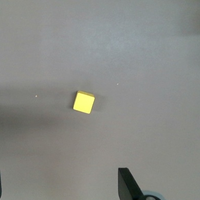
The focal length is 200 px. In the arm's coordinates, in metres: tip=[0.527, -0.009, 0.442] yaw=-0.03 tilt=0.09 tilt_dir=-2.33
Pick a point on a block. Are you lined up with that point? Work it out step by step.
Block: at (83, 101)
Going straight down, the gripper lands at: (76, 92)
Offset right in the picture ≈ 0.023 m
Offset up in the picture ≈ -0.018 m
Picture right, in the arm's axes = (cos(yaw), sin(yaw)) = (cos(-0.03), sin(-0.03)) = (1.000, -0.030)
Picture up, in the arm's axes = (-sin(yaw), cos(yaw)) = (0.030, 1.000)
Move = offset right × picture right + offset up × picture up = 0.023 × (1.000, -0.030) + (-0.018) × (0.030, 1.000) = (0.022, -0.019) m
New position = tip + move = (0.527, -0.009) + (0.022, -0.019) = (0.549, -0.028) m
Distance to move = √(0.022² + (-0.019)²) = 0.029 m
Lined up (within 0.02 m)? 0.029 ≥ 0.02, so no
